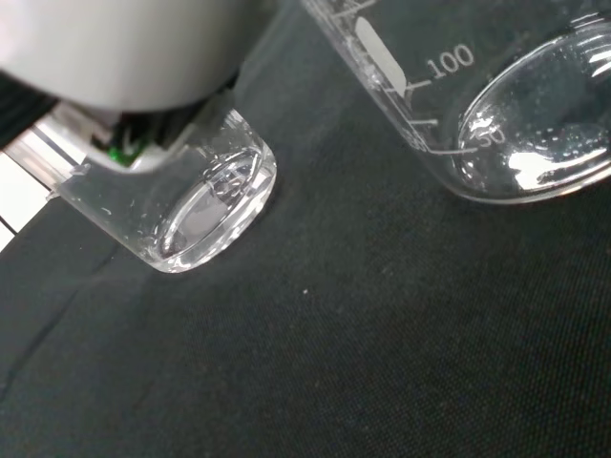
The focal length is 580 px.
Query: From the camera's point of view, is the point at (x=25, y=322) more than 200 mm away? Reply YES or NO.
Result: YES
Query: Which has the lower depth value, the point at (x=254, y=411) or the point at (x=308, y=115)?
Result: the point at (x=254, y=411)
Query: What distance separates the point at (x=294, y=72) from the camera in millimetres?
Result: 285 mm
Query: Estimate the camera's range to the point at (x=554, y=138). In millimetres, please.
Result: 121 mm
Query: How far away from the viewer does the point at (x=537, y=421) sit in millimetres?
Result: 89 mm
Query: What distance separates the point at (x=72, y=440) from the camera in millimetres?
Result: 179 mm
